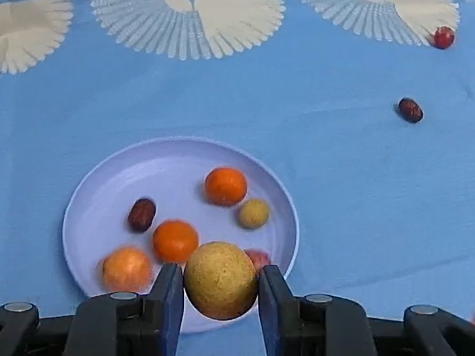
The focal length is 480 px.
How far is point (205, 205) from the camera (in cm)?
43.7
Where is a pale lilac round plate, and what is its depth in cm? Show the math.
Position in the image: (173, 163)
Opposite edges: (63, 223), (291, 200)
Apparent span = √((291 - 63)² + (223 - 200)²) = 229 px
True span ≈ 20.0 cm
Distance from the camera = focal length · true span / apparent span = 480 · 20.0 / 229 = 41.9 cm
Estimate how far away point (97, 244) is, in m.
0.398
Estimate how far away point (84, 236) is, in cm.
40.0
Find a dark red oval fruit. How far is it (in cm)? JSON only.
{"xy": [410, 109], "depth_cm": 52.5}
